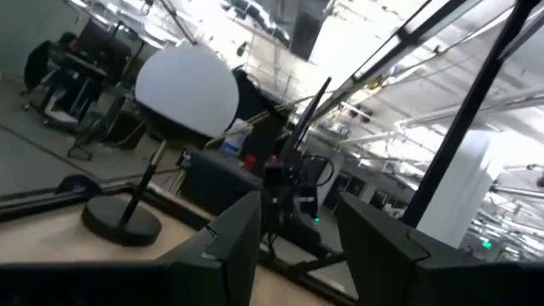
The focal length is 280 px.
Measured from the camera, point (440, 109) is 10.0 feet away.
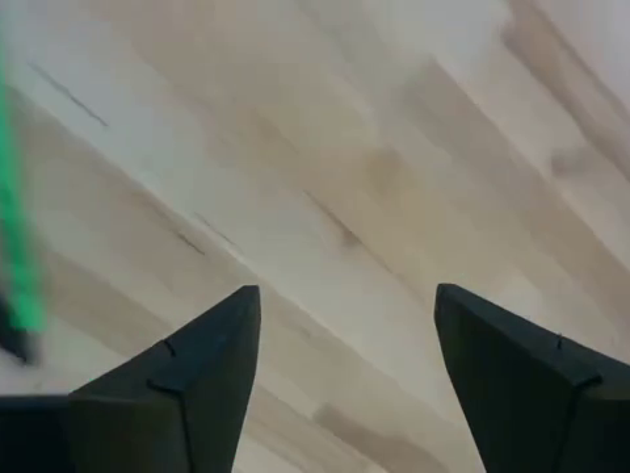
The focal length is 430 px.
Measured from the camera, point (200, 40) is 0.6 feet away.
